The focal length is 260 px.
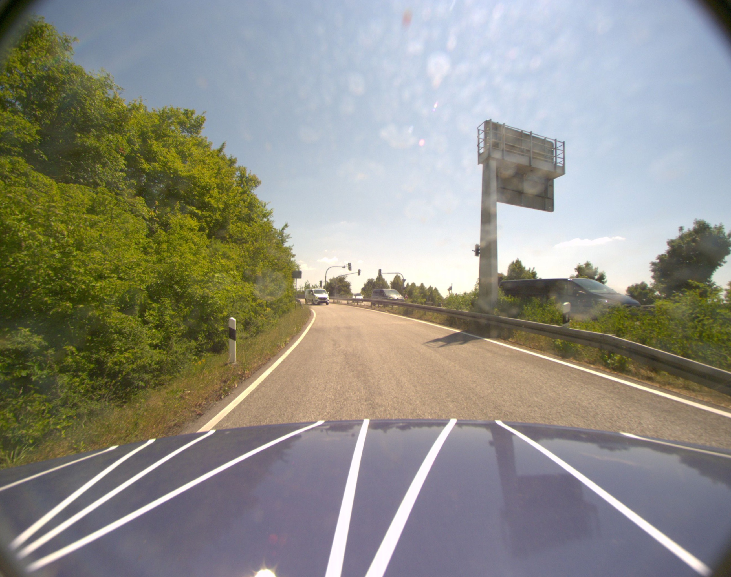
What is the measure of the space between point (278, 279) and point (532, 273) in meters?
53.9

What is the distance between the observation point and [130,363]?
13.0ft

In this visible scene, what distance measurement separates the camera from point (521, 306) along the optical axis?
354 inches

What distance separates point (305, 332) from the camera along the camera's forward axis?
10.6 meters

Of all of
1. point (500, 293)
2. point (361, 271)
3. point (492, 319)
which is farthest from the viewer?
point (361, 271)

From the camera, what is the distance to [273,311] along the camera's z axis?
11650 mm

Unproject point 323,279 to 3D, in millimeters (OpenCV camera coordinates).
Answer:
(-7072, -1933, 41392)

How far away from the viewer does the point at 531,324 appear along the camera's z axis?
7798mm

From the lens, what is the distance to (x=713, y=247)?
2108 centimetres

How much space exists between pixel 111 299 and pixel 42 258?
0.85 metres

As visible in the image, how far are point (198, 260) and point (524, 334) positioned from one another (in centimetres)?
905

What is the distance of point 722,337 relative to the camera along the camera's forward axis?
4736 mm

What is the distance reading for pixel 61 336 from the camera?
3.53 m

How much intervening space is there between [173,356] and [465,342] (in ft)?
24.1

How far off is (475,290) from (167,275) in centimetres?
1048

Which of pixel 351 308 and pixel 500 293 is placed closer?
pixel 500 293

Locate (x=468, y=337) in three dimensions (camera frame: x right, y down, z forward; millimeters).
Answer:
(3421, 1561, 8669)

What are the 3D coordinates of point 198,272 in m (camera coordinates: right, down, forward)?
(-4.09, -0.45, 6.25)

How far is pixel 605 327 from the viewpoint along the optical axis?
633 cm

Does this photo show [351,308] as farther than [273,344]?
Yes

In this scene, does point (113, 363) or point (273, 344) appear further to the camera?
point (273, 344)

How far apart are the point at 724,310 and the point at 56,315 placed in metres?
11.4

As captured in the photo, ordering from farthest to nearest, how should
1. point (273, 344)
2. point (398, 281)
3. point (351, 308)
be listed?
point (398, 281) → point (351, 308) → point (273, 344)
